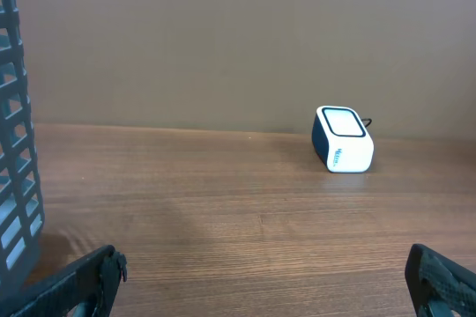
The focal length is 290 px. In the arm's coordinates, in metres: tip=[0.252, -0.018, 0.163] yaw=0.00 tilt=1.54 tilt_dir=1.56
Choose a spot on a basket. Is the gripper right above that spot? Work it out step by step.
Basket: at (11, 196)
Going straight down, the gripper lands: below the image
Error right in the image ≈ -0.187 m
Error up in the image ≈ 0.111 m
Image right, in the arm's axes = (cos(yaw), sin(yaw)) = (cos(0.00), sin(0.00)) = (1.000, 0.000)
Image up, in the arm's axes = (-sin(yaw), cos(yaw)) = (0.000, 1.000)
Move = error right * image right + error up * image up = -0.187 * (1.000, 0.000) + 0.111 * (0.000, 1.000) = (-0.187, 0.111) m
Target = tip + move = (0.252, -0.018) + (-0.187, 0.111) = (0.065, 0.093) m
Distance to move = sqrt((-0.187)^2 + 0.111^2) = 0.217 m
Lined up (within 0.02 m)? 0.217 >= 0.02, so no
